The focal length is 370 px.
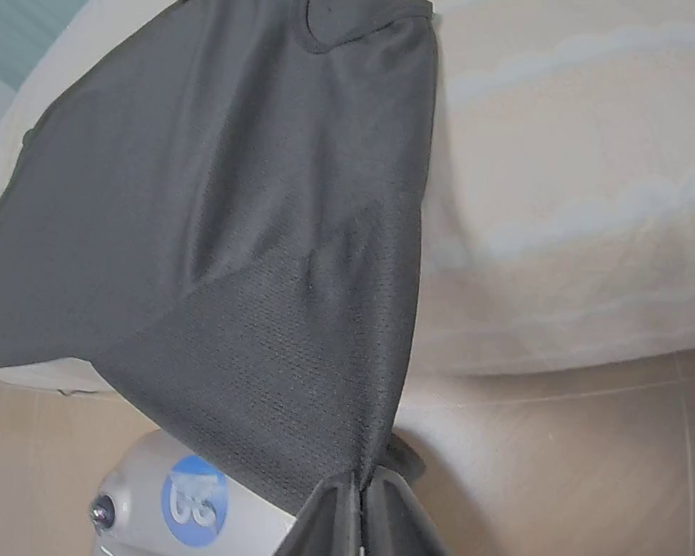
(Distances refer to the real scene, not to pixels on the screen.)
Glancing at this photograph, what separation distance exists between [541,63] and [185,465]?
44.5 centimetres

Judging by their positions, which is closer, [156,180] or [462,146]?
[462,146]

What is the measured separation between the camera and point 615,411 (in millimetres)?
411

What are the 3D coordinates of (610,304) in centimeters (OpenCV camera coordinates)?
(14.4, 1.4, 17.7)

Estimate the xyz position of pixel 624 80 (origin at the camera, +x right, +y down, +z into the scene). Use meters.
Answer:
(0.119, -0.086, 0.125)

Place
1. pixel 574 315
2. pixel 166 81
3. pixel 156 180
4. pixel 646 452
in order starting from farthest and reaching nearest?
1. pixel 646 452
2. pixel 166 81
3. pixel 156 180
4. pixel 574 315

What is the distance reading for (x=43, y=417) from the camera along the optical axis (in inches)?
37.15

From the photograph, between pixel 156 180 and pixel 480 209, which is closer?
pixel 480 209

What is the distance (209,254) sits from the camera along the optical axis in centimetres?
18.4

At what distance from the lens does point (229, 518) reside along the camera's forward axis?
0.30 metres

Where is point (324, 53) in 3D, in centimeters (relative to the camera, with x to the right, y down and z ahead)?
(-1.5, -14.0, 21.0)

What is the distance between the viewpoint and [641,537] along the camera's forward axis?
0.34 m

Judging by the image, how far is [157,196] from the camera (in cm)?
22.9

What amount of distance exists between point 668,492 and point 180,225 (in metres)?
0.61

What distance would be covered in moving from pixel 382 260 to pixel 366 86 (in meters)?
0.10

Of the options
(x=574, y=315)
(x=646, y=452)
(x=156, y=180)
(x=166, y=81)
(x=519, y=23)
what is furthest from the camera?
(x=646, y=452)

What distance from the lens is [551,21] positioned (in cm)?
15.0

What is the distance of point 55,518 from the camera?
30.19 inches

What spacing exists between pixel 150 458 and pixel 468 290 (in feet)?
1.33

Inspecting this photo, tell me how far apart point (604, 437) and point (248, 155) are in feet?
1.73

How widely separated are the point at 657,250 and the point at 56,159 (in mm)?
535

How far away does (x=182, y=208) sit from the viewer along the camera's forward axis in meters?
0.21

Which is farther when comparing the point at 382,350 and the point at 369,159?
the point at 369,159
